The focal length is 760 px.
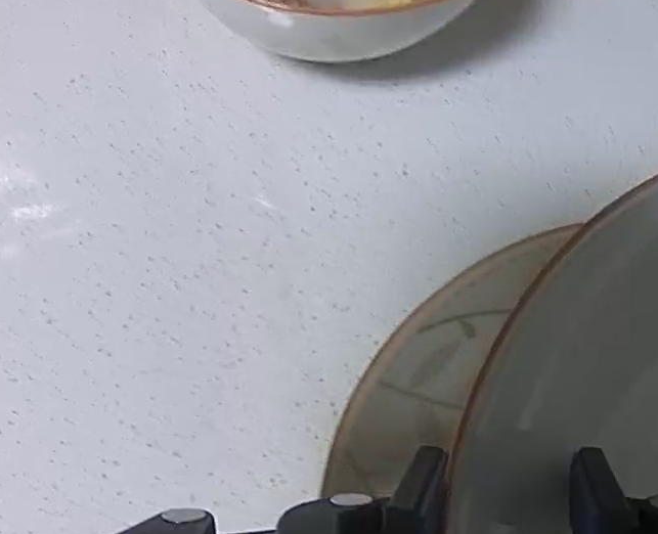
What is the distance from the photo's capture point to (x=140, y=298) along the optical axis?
234 millimetres

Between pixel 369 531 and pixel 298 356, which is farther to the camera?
pixel 298 356

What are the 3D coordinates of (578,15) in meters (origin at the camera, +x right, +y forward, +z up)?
(0.094, 0.279, 0.099)

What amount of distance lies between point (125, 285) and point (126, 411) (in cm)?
3.9

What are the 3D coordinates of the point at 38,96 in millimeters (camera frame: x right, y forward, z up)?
(-106, 256, 59)

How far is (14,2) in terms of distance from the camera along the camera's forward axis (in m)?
0.270

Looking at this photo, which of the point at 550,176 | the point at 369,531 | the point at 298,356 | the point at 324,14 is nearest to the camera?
the point at 369,531

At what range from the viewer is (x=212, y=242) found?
0.791ft

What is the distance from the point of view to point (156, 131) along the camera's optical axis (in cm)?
25.3

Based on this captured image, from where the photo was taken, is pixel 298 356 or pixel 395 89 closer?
pixel 298 356

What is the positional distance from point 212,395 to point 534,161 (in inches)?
5.19

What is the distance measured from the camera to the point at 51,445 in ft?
0.713

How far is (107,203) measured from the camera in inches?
9.62

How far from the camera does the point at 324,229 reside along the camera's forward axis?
24.4 cm

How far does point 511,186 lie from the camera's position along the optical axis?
252 mm

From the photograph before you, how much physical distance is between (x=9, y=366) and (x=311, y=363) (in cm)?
9.6

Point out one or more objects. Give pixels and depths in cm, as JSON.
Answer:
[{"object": "white table", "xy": [3, 220], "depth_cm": 24.1}, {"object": "bowl", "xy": [351, 5], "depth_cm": 19.7}]

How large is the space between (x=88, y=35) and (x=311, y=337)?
0.139 m
